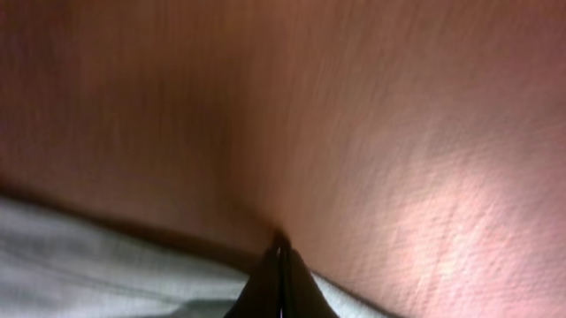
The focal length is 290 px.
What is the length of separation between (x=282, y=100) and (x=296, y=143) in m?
0.013

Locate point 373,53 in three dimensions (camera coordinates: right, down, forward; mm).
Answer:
(25, -29, 78)

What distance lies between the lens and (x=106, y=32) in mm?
76

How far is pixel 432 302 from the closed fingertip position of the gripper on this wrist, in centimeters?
5.5

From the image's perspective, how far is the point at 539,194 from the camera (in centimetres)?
8.8

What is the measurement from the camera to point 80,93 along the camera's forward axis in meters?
0.079

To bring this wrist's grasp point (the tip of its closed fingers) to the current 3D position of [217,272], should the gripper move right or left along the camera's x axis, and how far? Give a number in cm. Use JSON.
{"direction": "left", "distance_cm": 2.0}

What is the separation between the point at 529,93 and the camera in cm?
8.0

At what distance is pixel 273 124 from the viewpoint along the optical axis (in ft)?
0.270

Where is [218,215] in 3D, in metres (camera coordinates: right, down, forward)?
(-0.019, 0.018, 0.089)

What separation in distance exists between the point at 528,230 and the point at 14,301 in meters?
0.171

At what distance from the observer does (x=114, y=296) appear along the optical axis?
0.096m

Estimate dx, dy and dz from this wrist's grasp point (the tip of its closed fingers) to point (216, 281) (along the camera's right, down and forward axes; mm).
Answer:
(-21, 6, 0)

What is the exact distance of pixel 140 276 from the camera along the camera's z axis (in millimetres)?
94

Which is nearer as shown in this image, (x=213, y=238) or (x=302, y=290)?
(x=302, y=290)

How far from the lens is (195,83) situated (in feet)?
0.259

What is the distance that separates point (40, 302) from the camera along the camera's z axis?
96 millimetres

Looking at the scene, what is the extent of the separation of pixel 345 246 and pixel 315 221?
1.3cm

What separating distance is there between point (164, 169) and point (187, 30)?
4.0cm

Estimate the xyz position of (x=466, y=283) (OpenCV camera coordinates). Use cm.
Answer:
(6.3, 4.2, 9.6)

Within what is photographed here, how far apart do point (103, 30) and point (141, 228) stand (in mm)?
58

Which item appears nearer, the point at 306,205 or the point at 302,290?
the point at 302,290

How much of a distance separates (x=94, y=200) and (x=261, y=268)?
5.6cm
